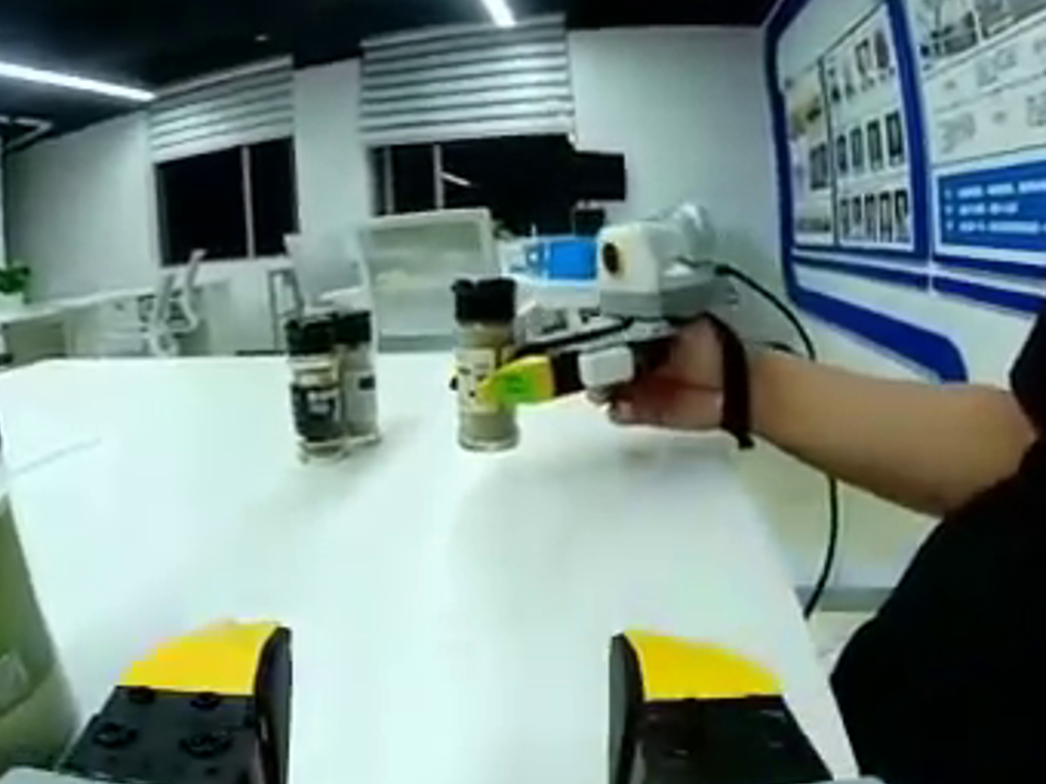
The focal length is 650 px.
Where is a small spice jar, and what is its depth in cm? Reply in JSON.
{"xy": [484, 305], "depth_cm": 39.5}
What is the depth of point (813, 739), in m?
0.16
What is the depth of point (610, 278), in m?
0.44
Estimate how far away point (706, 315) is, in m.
0.41
